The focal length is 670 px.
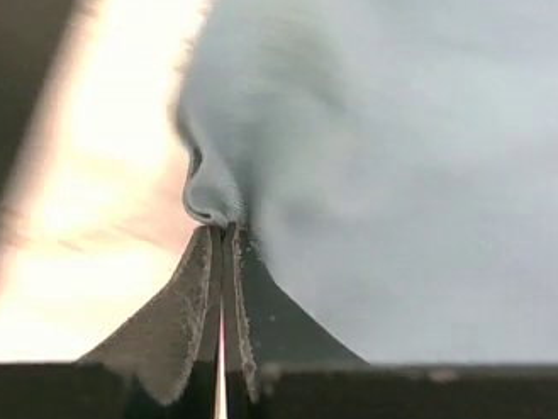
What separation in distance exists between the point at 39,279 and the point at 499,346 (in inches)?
5.70

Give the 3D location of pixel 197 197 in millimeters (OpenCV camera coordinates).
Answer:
(-21, -3, 171)

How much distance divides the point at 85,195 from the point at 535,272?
137 mm

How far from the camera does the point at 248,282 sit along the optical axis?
114mm

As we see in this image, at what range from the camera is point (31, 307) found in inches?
7.14

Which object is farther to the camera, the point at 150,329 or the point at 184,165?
the point at 184,165

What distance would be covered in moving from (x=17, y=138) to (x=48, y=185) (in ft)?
0.048

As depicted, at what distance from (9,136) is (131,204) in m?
0.035

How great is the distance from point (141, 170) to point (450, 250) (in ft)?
0.308

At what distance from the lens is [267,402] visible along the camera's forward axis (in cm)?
3.8

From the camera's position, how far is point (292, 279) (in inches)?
7.49

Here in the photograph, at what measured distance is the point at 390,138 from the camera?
6.98 inches

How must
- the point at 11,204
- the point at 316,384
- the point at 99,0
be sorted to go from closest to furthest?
the point at 316,384 → the point at 99,0 → the point at 11,204

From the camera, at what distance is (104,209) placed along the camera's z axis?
0.171 metres

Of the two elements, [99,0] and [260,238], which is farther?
[260,238]

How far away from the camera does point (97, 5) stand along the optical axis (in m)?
0.145

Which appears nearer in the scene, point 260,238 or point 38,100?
point 38,100

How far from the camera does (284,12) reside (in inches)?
6.18

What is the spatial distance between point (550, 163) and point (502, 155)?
0.053ft

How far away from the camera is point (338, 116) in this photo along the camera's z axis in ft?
0.563

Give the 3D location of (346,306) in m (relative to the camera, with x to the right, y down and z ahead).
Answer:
(0.020, 0.028, 0.200)

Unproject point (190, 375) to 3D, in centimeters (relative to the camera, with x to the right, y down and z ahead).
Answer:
(-1.0, 1.9, 7.6)

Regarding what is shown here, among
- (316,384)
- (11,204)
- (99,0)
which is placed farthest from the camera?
(11,204)
